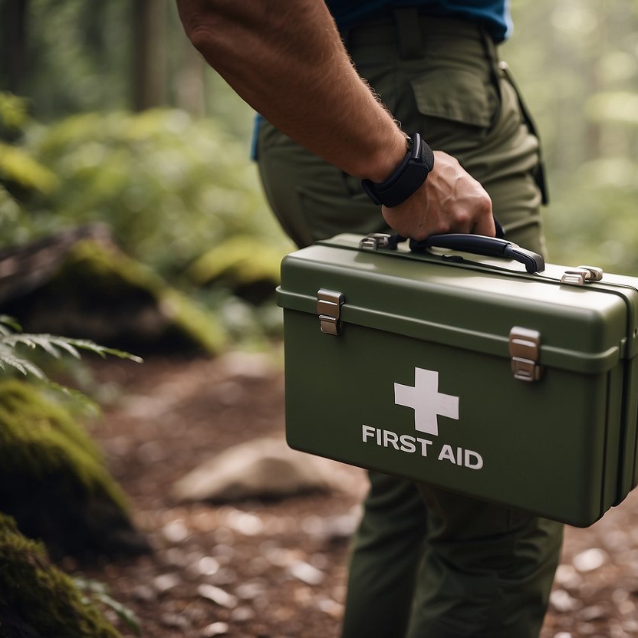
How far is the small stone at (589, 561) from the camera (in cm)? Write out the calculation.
Edges: (573, 566), (605, 553)
Physical size ~ 13.8 cm
Size in the image = sqrt((605 - 573)**2 + (566 - 553)**2) = 35 px
Focal length ~ 740 px
Distance = focal length * physical size / size in the image = 740 * 13.8 / 35 = 291.8 cm
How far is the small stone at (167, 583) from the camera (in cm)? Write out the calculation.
Edges: (153, 588), (178, 575)
Physical size ~ 9.5 cm
Size in the image = sqrt((178 - 153)**2 + (588 - 575)**2) = 28 px
Distance = focal length * physical size / size in the image = 740 * 9.5 / 28 = 251.1 cm
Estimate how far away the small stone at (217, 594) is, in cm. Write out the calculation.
Edges: (198, 586), (236, 604)
Physical size ~ 14.5 cm
Size in the image = sqrt((236 - 198)**2 + (604 - 586)**2) = 42 px
Distance = focal length * physical size / size in the image = 740 * 14.5 / 42 = 255.5 cm
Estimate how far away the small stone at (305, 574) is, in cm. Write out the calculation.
Edges: (290, 564), (321, 581)
Physical size ~ 13.6 cm
Size in the image = sqrt((321 - 290)**2 + (581 - 564)**2) = 35 px
Distance = focal length * physical size / size in the image = 740 * 13.6 / 35 = 287.5 cm
